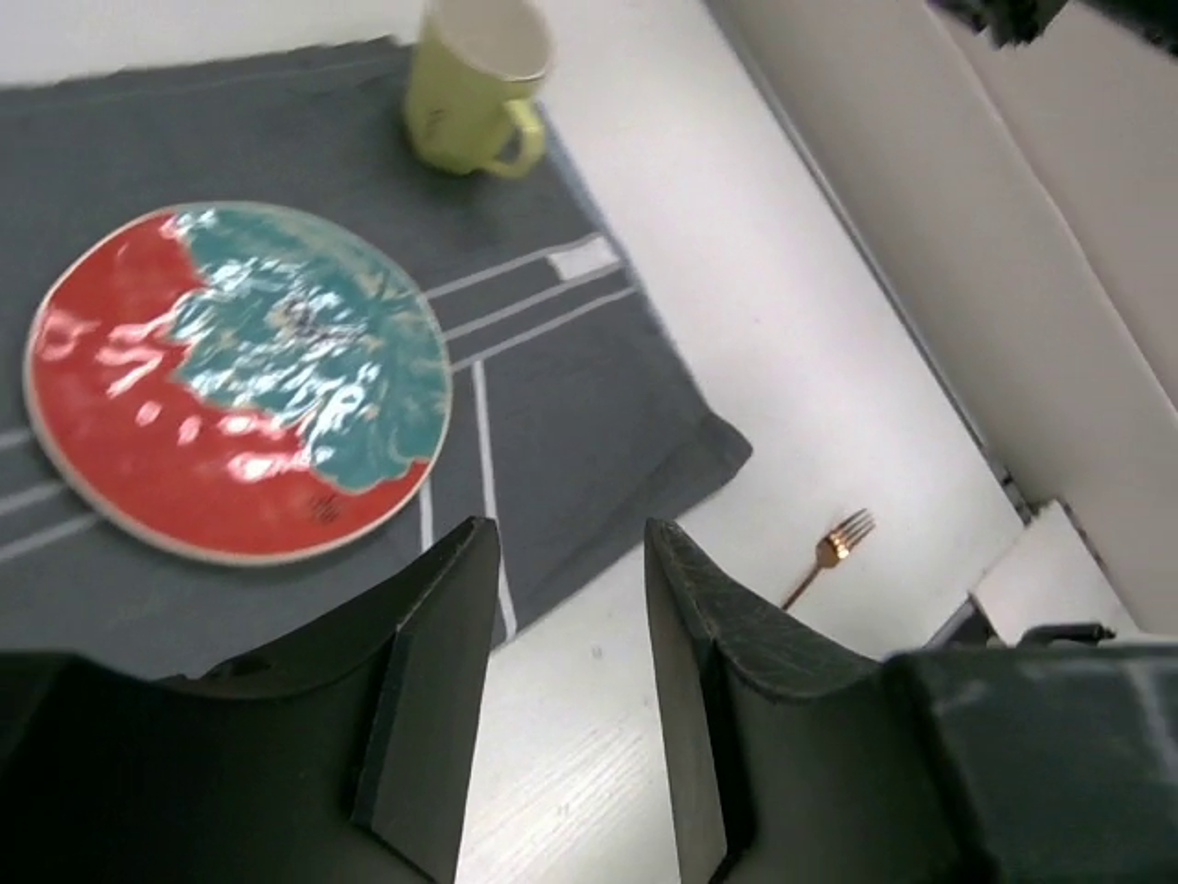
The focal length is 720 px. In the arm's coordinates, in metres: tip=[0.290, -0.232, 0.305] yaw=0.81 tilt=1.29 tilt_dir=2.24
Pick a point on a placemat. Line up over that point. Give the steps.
Placemat: pixel (586, 433)
Going straight down, the gripper lands at: (355, 654)
Offset right in the picture: about 0.140 m
Offset up in the picture: about 0.156 m
Picture right, in the arm's axes = (cos(yaw), sin(yaw)) = (cos(0.81), sin(0.81)) = (0.689, 0.724)
Picture up, in the arm's axes = (-sin(yaw), cos(yaw)) = (-0.724, 0.689)
Move = offset right * picture right + offset up * picture up = 0.140 * (0.689, 0.724) + 0.156 * (-0.724, 0.689) = (-0.016, 0.209) m
New position = tip + move = (0.290, -0.232) + (-0.016, 0.209) = (0.274, -0.023) m
Distance to move = sqrt((-0.016)^2 + 0.209^2) = 0.210 m
Lined up to begin with (within 0.02 m)? 0.210 >= 0.02, so no
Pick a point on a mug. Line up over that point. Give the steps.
Mug: pixel (485, 50)
Going straight down, the gripper lands at: (355, 654)
Offset right in the picture: about 0.024 m
Offset up in the picture: about 0.363 m
Picture right, in the arm's axes = (cos(yaw), sin(yaw)) = (cos(0.81), sin(0.81)) = (0.689, 0.724)
Picture up, in the arm's axes = (-sin(yaw), cos(yaw)) = (-0.724, 0.689)
Move = offset right * picture right + offset up * picture up = 0.024 * (0.689, 0.724) + 0.363 * (-0.724, 0.689) = (-0.246, 0.267) m
New position = tip + move = (0.290, -0.232) + (-0.246, 0.267) = (0.044, 0.035) m
Distance to move = sqrt((-0.246)^2 + 0.267^2) = 0.363 m
Lined up to begin with (within 0.02 m)? 0.363 >= 0.02, so no
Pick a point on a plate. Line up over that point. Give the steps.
Plate: pixel (240, 369)
Going straight down, the gripper lands at: (355, 654)
Offset right in the picture: about -0.083 m
Offset up in the picture: about 0.153 m
Picture right, in the arm's axes = (cos(yaw), sin(yaw)) = (cos(0.81), sin(0.81)) = (0.689, 0.724)
Picture up, in the arm's axes = (-sin(yaw), cos(yaw)) = (-0.724, 0.689)
Move = offset right * picture right + offset up * picture up = -0.083 * (0.689, 0.724) + 0.153 * (-0.724, 0.689) = (-0.168, 0.045) m
New position = tip + move = (0.290, -0.232) + (-0.168, 0.045) = (0.122, -0.187) m
Distance to move = sqrt((-0.168)^2 + 0.045^2) = 0.174 m
Lined up to begin with (within 0.02 m)? 0.174 >= 0.02, so no
